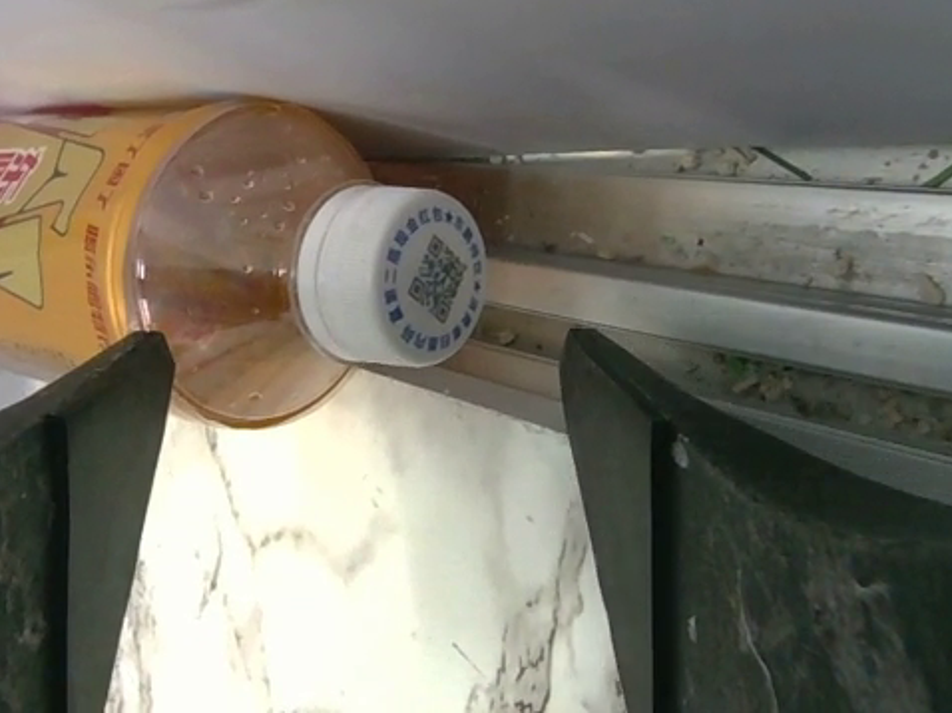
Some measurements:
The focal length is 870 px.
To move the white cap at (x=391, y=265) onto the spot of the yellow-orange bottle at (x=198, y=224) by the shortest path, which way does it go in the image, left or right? Left.
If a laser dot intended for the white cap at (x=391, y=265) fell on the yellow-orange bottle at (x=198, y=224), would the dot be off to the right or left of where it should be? Left.
